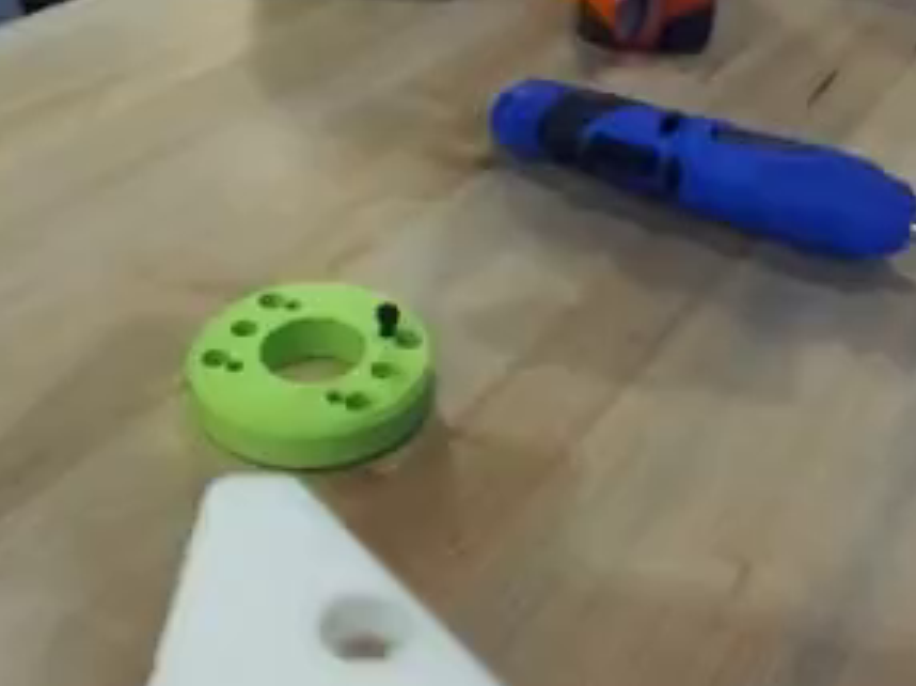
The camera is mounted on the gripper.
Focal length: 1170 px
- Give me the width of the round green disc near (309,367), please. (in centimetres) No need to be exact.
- 9 cm.
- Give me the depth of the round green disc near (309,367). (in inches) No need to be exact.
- 17 in.
